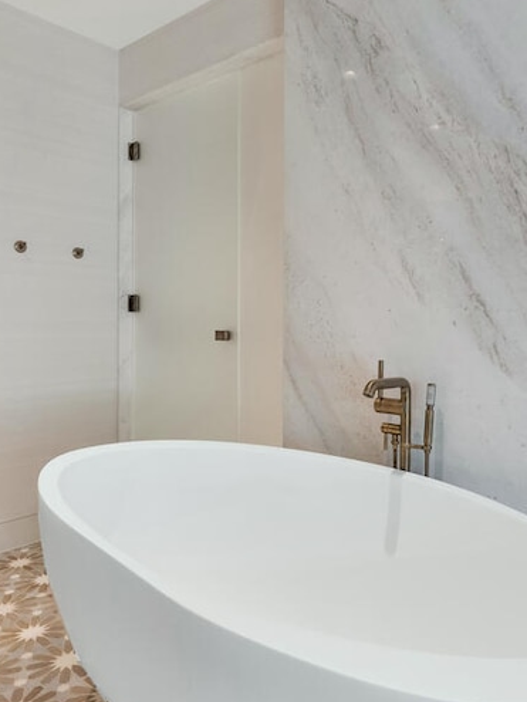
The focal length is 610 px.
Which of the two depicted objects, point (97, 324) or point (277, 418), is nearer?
point (277, 418)

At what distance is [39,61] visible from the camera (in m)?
2.80

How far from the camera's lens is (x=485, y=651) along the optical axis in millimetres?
1227

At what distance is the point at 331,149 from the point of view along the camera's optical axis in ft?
6.58

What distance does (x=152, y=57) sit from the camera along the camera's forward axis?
286 centimetres

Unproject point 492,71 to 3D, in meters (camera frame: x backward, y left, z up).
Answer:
(-1.60, -0.60, 0.73)

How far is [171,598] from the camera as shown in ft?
2.89

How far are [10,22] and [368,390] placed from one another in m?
2.25

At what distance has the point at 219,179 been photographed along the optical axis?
261cm

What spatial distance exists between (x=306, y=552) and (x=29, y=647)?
0.90 meters

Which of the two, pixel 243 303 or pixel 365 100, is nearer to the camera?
pixel 365 100

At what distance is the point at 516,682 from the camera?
2.16 feet

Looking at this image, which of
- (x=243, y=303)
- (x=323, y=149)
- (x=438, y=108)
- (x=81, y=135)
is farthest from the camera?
(x=81, y=135)

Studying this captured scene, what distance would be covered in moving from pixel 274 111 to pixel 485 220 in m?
1.09

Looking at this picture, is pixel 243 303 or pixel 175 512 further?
pixel 243 303

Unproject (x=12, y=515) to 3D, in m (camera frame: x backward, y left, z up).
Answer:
(-2.70, 1.07, -0.71)

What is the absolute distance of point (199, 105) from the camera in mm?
2730

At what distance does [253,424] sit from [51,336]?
1.04m

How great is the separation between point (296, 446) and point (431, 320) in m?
0.67

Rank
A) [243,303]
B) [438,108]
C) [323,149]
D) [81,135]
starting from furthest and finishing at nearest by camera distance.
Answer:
[81,135]
[243,303]
[323,149]
[438,108]

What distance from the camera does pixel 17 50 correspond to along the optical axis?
8.97 feet

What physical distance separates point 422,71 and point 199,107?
1232mm

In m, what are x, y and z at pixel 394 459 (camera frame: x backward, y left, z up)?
(-1.77, -0.39, -0.32)
